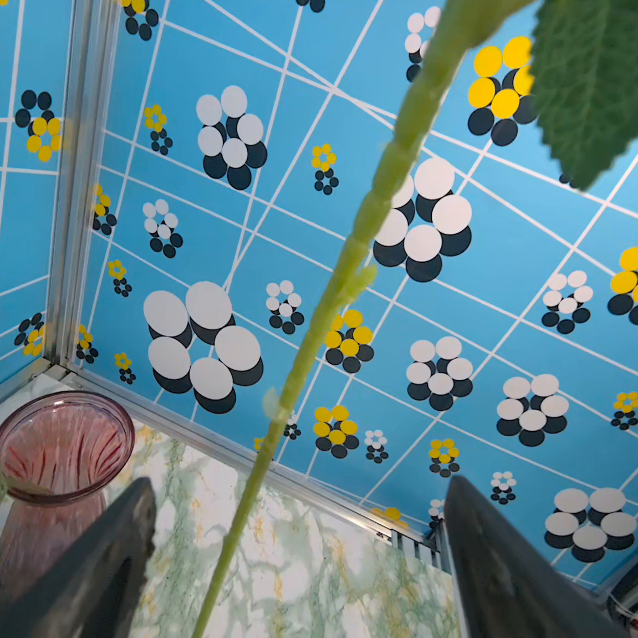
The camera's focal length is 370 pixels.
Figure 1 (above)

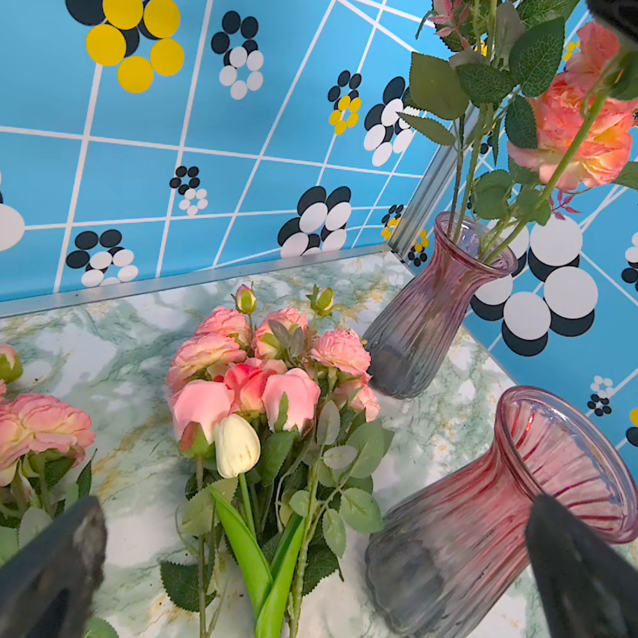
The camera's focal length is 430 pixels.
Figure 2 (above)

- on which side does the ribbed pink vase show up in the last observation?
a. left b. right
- b.
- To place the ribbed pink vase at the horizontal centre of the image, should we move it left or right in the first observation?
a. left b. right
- b.
